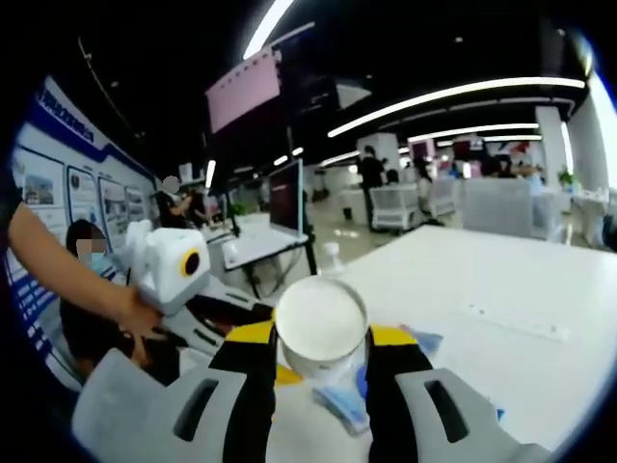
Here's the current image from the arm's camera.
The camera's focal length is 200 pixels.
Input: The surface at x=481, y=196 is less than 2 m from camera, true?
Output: Yep.
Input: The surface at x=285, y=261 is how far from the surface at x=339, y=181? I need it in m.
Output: 3.70
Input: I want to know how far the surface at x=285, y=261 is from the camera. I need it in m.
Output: 2.02
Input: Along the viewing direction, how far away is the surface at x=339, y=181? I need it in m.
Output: 5.21
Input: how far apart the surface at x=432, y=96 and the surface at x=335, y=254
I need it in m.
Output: 4.14
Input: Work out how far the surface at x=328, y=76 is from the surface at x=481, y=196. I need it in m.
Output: 1.02
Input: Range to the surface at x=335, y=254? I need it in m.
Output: 0.42
